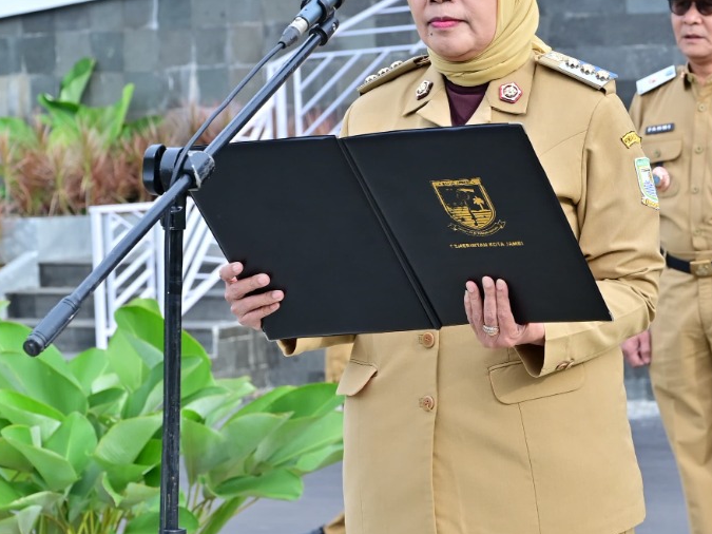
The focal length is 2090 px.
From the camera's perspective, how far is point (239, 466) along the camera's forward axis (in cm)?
671

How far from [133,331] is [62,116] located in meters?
10.3

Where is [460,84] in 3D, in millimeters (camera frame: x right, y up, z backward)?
(188, 327, -3756)

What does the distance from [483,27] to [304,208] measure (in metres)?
0.48

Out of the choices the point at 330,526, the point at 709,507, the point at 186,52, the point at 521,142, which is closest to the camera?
the point at 521,142

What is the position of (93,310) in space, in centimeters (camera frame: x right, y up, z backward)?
(-186, -31, -1502)

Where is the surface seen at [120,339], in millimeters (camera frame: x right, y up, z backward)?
(-809, -249, -7288)

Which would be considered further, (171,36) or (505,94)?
(171,36)

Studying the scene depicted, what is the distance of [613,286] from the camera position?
11.7 ft

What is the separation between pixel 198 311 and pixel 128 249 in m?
11.1

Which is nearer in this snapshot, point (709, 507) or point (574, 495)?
point (574, 495)

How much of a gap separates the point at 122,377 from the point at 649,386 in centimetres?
742

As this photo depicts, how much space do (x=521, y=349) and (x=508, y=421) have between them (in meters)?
0.15

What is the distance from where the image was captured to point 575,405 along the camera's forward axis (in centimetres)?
362

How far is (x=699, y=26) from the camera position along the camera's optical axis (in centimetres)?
692

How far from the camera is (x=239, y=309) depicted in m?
3.63

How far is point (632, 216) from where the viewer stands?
364 centimetres

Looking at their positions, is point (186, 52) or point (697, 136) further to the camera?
point (186, 52)

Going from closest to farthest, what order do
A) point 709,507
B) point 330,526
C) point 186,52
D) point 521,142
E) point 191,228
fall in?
point 521,142
point 709,507
point 330,526
point 191,228
point 186,52

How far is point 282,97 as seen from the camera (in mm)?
15937

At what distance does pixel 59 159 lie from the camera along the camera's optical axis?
54.1ft

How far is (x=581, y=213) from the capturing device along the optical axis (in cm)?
366

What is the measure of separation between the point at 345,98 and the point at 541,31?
188cm
